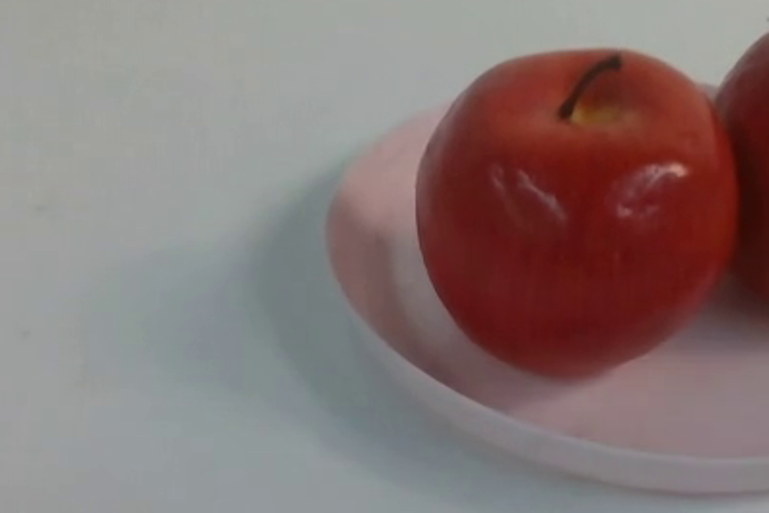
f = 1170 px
> The pink plate seen at 758,399 is where the apple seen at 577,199 has to end up. Which way does it move, left or right?
Right.
> Down or up in the picture: which way must the pink plate seen at 758,399 go to end up at the apple?
Up.
> With an aperture of 10 cm, is the gripper wide enough for the apple? (Y/N)
Y.
